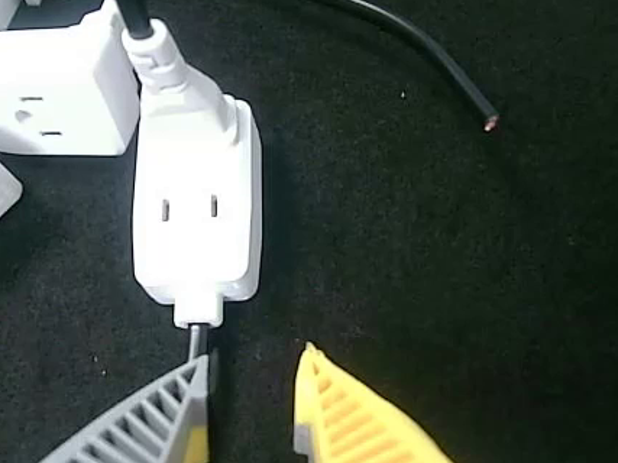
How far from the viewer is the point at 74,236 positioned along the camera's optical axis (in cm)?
18.0

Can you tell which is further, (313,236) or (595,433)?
(313,236)

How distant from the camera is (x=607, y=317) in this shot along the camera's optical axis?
166mm

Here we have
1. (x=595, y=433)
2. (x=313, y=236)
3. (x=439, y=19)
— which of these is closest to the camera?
(x=595, y=433)

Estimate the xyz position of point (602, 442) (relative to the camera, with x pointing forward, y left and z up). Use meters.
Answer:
(0.156, -0.067, -0.048)

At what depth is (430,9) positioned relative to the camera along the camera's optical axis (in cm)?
20.3

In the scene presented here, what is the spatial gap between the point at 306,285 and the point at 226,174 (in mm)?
37

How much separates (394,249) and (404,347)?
0.085ft

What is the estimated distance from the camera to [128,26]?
12.7 cm

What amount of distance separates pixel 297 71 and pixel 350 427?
0.12 metres

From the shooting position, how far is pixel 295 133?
189 millimetres

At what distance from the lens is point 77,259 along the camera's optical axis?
0.18 meters

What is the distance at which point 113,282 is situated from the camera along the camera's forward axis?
0.571 ft

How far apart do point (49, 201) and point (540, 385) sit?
139mm

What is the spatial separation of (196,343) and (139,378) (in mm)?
20

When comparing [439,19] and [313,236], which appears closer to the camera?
[313,236]

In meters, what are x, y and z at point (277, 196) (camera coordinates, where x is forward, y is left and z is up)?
(0.182, 0.009, 0.010)

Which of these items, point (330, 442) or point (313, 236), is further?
point (313, 236)

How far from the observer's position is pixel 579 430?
0.16 m

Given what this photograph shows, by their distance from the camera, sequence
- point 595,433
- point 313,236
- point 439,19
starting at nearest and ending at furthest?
point 595,433 < point 313,236 < point 439,19

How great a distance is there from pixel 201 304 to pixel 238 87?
73 mm

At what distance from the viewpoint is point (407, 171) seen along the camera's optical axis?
18.3cm

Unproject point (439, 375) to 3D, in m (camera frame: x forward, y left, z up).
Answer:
(0.162, -0.031, -0.035)
